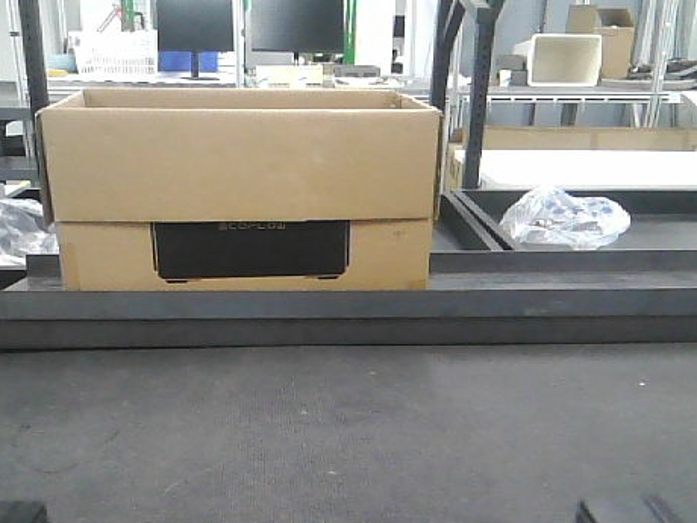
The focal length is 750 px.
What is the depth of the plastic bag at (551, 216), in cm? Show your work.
True size ≈ 26.0 cm
Edges: (507, 213), (629, 223)
Size in the image = √((629 - 507)² + (223 - 213)²) = 122 px
Distance = focal length × true size / size in the image = 750 × 26.0 / 122 = 159.8 cm
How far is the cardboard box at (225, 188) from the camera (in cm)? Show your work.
True size ≈ 44.6 cm
Edges: (50, 188), (435, 188)
Size in the image = 435 - 50 = 385 px
Distance = focal length × true size / size in the image = 750 × 44.6 / 385 = 86.9 cm
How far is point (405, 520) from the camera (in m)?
0.63
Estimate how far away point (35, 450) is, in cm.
71.7
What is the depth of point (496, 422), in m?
0.78
